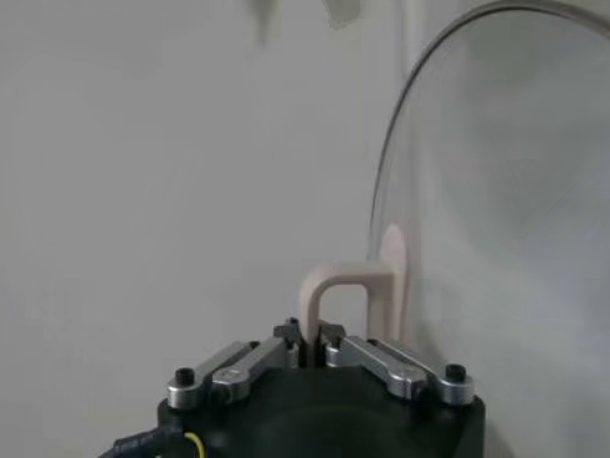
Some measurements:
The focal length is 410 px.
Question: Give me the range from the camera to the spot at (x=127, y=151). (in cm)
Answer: 56.6 cm

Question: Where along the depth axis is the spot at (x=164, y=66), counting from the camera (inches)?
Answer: 21.4 in

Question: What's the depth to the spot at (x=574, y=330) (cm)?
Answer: 28.4 cm

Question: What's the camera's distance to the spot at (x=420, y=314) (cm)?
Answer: 63.1 cm

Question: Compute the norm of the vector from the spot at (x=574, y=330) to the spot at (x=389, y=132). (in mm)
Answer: 370 mm

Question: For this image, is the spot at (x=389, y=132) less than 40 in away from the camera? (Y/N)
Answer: Y

